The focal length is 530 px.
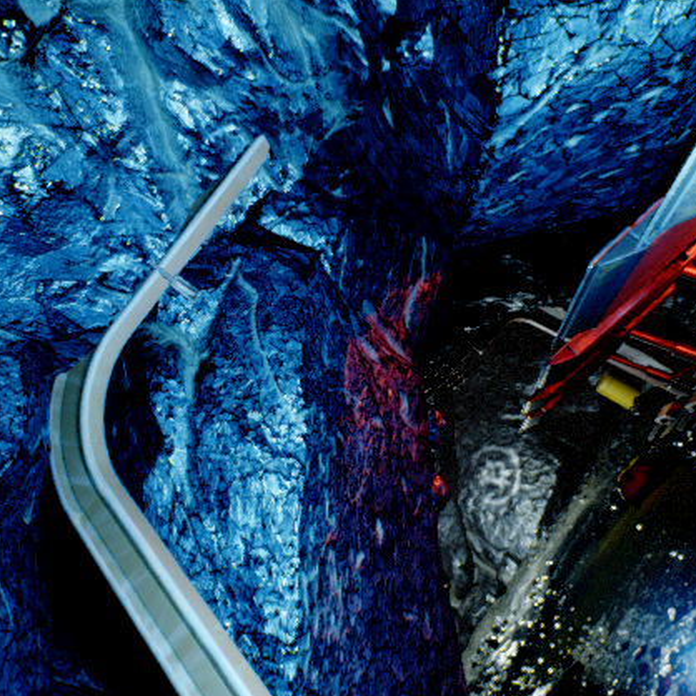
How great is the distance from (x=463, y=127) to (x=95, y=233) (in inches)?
57.3

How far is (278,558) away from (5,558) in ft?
3.44

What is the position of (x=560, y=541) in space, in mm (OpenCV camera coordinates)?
(4988, 4586, 13748)

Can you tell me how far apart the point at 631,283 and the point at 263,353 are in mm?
3501

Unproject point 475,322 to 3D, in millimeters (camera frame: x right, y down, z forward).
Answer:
(1687, -379, 7453)

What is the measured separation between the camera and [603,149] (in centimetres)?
210

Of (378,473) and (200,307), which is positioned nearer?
(200,307)

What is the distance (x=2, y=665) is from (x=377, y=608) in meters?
1.57

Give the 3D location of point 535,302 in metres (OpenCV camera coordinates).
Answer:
(2.44, -0.64, 7.34)

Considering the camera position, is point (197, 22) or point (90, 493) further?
point (90, 493)

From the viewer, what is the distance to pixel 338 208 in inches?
112

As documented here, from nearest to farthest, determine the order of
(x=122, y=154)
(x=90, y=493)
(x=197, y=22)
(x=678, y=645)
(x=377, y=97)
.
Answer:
(x=197, y=22) → (x=122, y=154) → (x=90, y=493) → (x=377, y=97) → (x=678, y=645)

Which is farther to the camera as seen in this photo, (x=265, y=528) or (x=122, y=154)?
(x=265, y=528)

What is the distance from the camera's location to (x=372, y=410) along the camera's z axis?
2895mm

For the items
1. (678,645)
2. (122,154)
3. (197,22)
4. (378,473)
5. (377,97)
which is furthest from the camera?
(678,645)

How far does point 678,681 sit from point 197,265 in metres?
5.62

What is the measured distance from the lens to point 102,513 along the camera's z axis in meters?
2.04

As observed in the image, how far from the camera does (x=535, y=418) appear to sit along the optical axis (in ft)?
36.9

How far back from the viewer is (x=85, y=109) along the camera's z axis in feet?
5.82

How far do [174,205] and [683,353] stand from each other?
31.5 ft

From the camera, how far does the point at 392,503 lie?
9.62 ft

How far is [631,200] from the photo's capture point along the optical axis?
275cm

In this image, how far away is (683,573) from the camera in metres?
6.92
